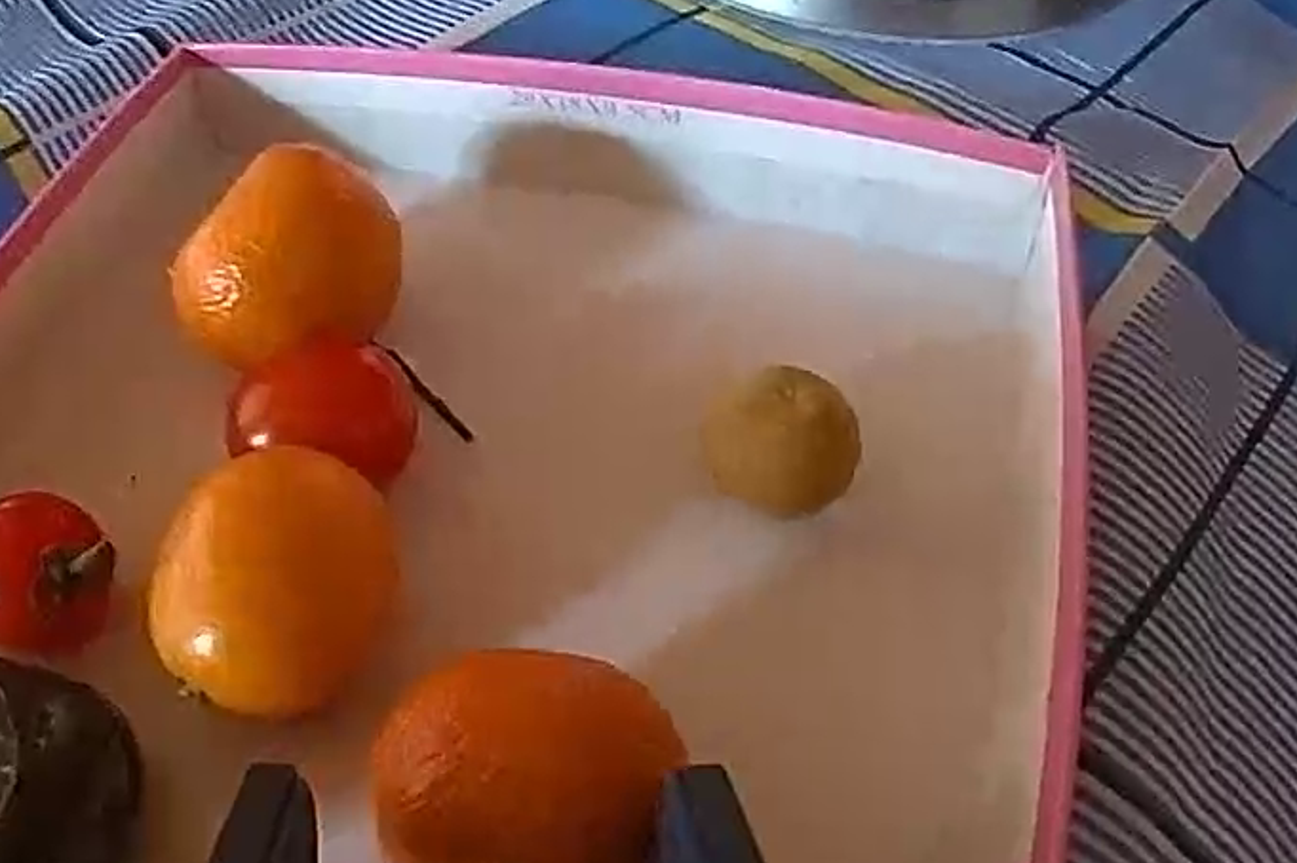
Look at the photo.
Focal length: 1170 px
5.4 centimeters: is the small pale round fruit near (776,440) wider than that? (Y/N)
N

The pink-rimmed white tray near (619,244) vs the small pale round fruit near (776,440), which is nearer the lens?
The small pale round fruit

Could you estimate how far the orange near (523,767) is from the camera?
12.7 centimeters

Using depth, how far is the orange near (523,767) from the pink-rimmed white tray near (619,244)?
12.9 centimeters

